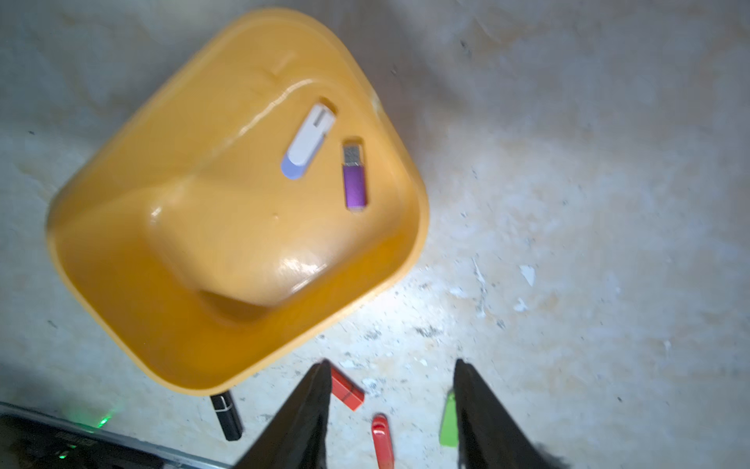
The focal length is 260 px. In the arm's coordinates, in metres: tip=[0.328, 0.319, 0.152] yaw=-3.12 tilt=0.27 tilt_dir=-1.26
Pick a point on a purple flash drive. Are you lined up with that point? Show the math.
Purple flash drive: pixel (355, 192)
Going straight down, the gripper lands at: (399, 258)
Error right in the image ≈ -0.036 m
Error up in the image ≈ 0.055 m
Image right, in the arm's axes = (cos(yaw), sin(yaw)) = (cos(-3.12), sin(-3.12)) = (-1.000, -0.022)
Image up, in the arm's axes = (-sin(yaw), cos(yaw)) = (0.022, -1.000)
Move = error right · image right + error up · image up = -0.036 · (-1.000, -0.022) + 0.055 · (0.022, -1.000) = (0.037, -0.054) m
Goal = tip + move = (0.328, 0.319) + (0.037, -0.054) = (0.365, 0.265) m
Length of the move = √(0.037² + (-0.054)²) = 0.065 m
Lined up (within 0.02 m)? 0.065 ≥ 0.02, so no
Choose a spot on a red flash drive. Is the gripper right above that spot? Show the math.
Red flash drive: pixel (381, 432)
Going straight down, the gripper lands at: (399, 258)
Error right in the image ≈ -0.015 m
Error up in the image ≈ -0.173 m
Image right, in the arm's axes = (cos(yaw), sin(yaw)) = (cos(-3.12), sin(-3.12)) = (-1.000, -0.022)
Image up, in the arm's axes = (-sin(yaw), cos(yaw)) = (0.022, -1.000)
Move = error right · image right + error up · image up = -0.015 · (-1.000, -0.022) + (-0.173) · (0.022, -1.000) = (0.011, 0.173) m
Goal = tip + move = (0.328, 0.319) + (0.011, 0.173) = (0.339, 0.492) m
Length of the move = √(0.011² + 0.173²) = 0.173 m
Lined up (within 0.02 m)? 0.173 ≥ 0.02, so no
